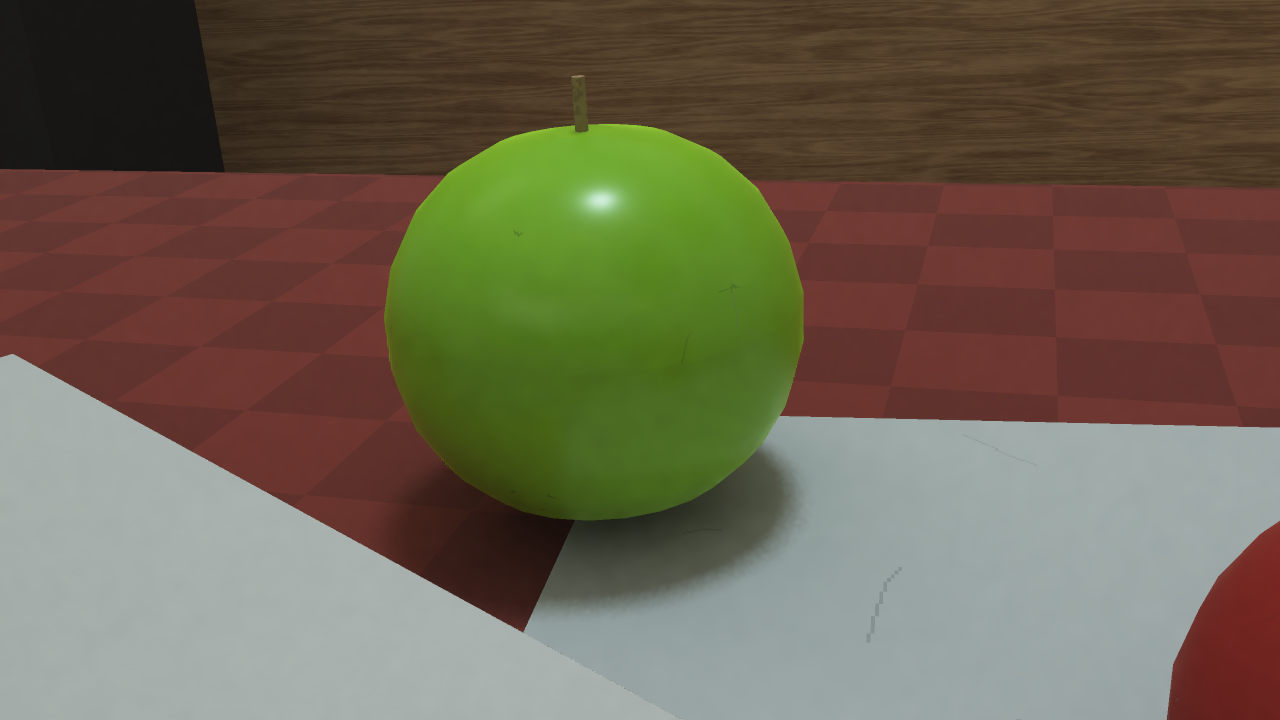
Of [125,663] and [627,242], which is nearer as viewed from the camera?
[125,663]

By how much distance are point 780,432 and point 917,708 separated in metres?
0.102

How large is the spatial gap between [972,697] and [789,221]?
0.279 metres

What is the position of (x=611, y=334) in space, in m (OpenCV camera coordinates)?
(-0.005, -0.004, 0.218)

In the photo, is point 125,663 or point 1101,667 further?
point 1101,667

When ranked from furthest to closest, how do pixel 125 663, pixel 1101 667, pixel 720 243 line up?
1. pixel 720 243
2. pixel 1101 667
3. pixel 125 663

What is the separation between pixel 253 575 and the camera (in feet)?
0.472

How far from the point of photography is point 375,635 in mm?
131

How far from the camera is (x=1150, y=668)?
0.206 metres

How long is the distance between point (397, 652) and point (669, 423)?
103mm

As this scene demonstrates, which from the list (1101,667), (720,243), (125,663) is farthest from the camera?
(720,243)

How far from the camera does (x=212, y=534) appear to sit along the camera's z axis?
0.502 ft

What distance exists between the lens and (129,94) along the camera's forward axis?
2300mm

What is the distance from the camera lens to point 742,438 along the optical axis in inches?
9.38

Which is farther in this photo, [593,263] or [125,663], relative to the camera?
[593,263]

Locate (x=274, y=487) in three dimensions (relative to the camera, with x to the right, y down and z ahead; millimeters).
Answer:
(-81, 28, 288)

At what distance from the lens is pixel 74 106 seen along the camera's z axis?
2.169 m

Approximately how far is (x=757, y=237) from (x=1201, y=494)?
10.4 centimetres

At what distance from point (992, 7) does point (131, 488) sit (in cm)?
272.8

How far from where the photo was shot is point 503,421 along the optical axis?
225 mm

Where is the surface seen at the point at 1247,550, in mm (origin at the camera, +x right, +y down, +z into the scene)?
(68, 21, 146)

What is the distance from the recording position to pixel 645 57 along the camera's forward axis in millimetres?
2806
